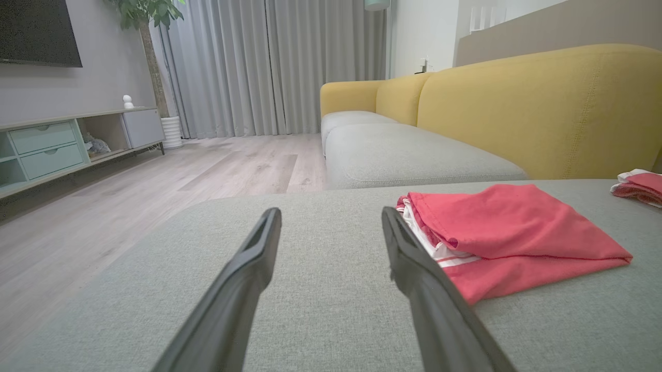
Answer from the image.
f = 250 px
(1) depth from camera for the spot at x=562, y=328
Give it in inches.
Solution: 7.8 inches, roughly.
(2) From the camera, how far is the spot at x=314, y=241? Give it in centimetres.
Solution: It's about 32.4 centimetres away.
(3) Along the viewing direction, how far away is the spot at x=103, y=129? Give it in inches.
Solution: 83.2 inches or so.
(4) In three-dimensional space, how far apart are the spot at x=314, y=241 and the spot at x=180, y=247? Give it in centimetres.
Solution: ~18.6 centimetres
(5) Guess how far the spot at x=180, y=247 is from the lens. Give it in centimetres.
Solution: That's 34.1 centimetres.
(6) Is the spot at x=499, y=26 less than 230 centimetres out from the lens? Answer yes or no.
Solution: yes
